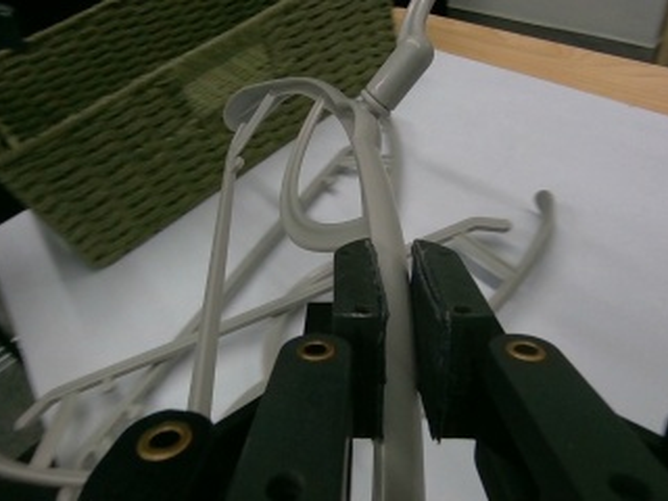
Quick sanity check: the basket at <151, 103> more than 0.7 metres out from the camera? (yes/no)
no
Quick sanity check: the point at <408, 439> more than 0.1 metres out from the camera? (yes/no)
no
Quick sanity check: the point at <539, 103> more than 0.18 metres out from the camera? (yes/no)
yes
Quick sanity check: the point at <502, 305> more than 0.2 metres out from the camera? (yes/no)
yes
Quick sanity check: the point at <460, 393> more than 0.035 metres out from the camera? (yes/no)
yes
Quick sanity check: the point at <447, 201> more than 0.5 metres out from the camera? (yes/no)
no
